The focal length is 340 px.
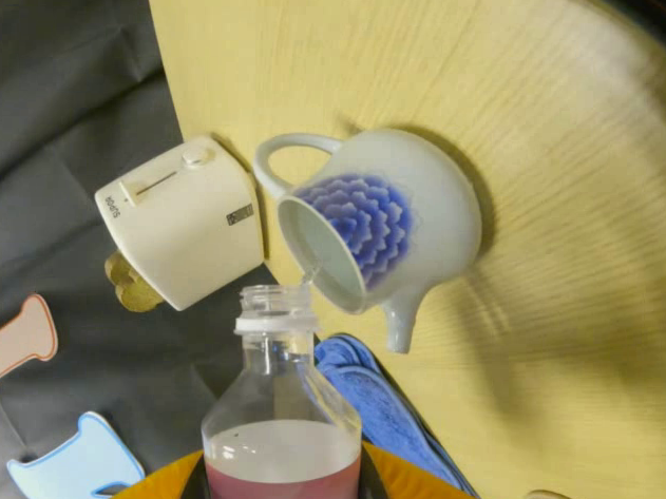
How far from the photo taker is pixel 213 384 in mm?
435

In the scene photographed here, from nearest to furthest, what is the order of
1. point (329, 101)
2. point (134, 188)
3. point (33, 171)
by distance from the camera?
1. point (329, 101)
2. point (134, 188)
3. point (33, 171)

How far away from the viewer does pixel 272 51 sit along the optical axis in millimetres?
190

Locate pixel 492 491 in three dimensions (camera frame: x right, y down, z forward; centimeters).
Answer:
(19.2, 27.5, 24.4)

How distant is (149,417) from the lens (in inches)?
15.29

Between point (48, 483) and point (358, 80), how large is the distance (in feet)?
2.403

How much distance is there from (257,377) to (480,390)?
192 millimetres

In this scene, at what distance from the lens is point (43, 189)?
0.379m

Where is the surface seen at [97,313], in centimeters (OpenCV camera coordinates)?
(-37.8, 10.5, 43.8)

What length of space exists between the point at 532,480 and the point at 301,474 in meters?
0.249

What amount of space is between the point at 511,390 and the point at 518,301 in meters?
0.085

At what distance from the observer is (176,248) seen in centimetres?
31.8

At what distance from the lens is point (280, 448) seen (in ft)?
0.284

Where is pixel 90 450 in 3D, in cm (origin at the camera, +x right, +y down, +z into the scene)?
(-37.3, 34.7, 33.2)

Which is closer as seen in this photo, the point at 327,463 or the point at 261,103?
the point at 327,463

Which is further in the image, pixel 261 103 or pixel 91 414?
pixel 91 414

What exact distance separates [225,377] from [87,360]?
23.3 centimetres

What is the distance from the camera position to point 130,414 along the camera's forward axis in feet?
1.259

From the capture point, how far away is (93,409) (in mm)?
369

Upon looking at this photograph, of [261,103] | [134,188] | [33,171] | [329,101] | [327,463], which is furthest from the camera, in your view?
[33,171]

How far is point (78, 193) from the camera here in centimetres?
42.0

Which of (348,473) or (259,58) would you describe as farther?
(259,58)

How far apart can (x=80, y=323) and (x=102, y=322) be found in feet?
0.147
